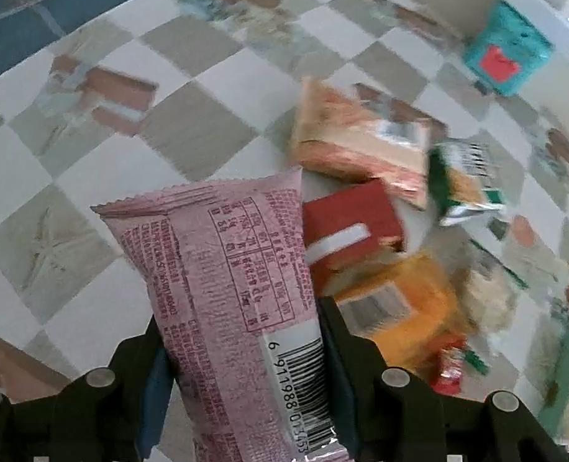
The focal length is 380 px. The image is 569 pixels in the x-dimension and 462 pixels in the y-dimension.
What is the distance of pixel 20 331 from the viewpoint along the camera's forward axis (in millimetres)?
163

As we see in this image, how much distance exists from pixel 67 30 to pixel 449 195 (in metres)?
0.324

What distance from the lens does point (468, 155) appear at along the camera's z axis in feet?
0.865

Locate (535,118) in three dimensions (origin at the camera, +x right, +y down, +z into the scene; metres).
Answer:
(0.306, -0.127, 0.371)

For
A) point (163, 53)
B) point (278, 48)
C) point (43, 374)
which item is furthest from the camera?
point (278, 48)

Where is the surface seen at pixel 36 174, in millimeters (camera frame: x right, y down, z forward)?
(-152, -34, 198)

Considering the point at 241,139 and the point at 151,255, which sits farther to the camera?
the point at 241,139

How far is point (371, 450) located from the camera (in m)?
0.067

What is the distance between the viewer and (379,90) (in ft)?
0.991

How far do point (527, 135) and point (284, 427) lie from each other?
1.318 feet

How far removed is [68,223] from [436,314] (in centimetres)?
21.2

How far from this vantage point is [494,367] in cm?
23.2

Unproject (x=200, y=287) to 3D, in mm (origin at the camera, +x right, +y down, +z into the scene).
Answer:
(-20, 14, 91)

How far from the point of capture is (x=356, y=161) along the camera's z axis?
9.12 inches

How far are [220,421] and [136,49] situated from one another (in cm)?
26.9

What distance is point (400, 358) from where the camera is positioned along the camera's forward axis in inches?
7.24

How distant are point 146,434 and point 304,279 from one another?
5.5 cm

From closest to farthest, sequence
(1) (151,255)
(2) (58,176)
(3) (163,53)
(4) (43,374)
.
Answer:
(1) (151,255)
(4) (43,374)
(2) (58,176)
(3) (163,53)

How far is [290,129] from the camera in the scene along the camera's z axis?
0.260 m

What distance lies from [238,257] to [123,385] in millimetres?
42

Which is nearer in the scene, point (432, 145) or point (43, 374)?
point (43, 374)

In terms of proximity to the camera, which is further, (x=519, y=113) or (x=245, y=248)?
(x=519, y=113)

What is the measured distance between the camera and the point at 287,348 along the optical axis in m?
0.091
